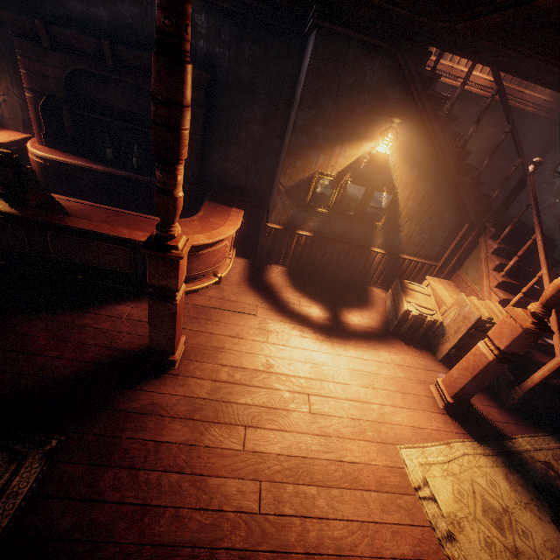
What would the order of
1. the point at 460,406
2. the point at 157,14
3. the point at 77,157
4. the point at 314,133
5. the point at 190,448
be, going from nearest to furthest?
1. the point at 157,14
2. the point at 190,448
3. the point at 460,406
4. the point at 314,133
5. the point at 77,157

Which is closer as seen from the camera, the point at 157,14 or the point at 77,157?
the point at 157,14

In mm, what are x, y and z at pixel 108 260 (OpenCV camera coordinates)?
(-2400, -276, 3928)

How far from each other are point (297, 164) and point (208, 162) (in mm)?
2210

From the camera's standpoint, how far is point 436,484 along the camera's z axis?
3.05 meters

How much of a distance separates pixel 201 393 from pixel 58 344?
5.84 ft

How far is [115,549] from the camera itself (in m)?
2.11

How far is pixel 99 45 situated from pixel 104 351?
4699 millimetres

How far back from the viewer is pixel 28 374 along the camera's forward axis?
294 centimetres

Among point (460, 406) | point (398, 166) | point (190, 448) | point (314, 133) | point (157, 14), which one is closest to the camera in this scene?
point (157, 14)

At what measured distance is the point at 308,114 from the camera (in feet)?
14.0

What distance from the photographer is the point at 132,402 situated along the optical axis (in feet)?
9.76

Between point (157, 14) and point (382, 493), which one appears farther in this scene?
point (382, 493)

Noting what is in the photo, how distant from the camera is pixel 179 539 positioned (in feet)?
7.34

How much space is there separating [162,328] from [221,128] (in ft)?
14.1

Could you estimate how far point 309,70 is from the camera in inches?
156

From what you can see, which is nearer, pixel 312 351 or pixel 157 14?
pixel 157 14

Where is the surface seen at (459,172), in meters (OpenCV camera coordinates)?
(3.03, -1.80, 4.71)

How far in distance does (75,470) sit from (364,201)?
17.1ft

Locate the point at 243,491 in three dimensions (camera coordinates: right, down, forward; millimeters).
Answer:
(-337, 1959, 2596)

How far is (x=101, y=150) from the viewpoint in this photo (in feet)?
17.4

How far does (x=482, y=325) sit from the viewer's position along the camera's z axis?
4215 millimetres

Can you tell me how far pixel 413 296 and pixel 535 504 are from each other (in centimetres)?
301
